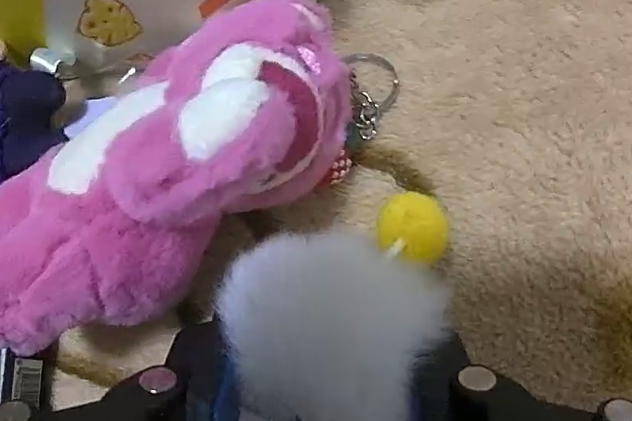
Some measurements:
### If you walked around to the far side and faced the camera, would the white fluffy plush at [335, 341] be on your right or left relative to the bear at [176, 175]?
Left.

### If a slot were just wide enough for the yellow ball at [413, 227] to pass through, could the bear at [176, 175] pass through it too?
No.

### If a wiper moved rightward across the whole photo, which would it pass later, the bear at [176, 175] or the yellow ball at [413, 227]?
The yellow ball.

### If a camera held a short fixed distance away must tile images to capture a whole object, which of the bear at [176, 175] or the yellow ball at [413, 227] would need more tiles?
The bear.

